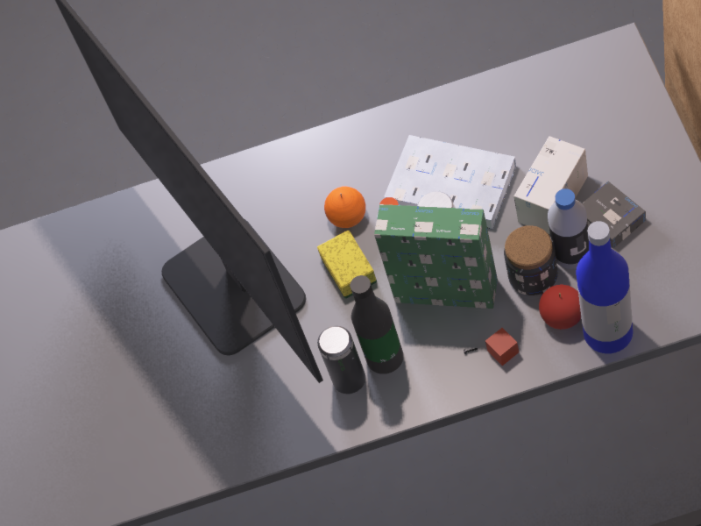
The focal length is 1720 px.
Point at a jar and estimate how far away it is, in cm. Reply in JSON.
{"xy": [530, 260], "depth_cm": 263.4}
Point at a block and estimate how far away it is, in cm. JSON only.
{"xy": [502, 346], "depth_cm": 263.6}
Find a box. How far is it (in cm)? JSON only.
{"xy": [614, 212], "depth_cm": 272.9}
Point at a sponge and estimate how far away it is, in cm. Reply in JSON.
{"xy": [345, 261], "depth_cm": 275.8}
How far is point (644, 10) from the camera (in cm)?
383.0
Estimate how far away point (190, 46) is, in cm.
400.5
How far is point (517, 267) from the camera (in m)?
2.651
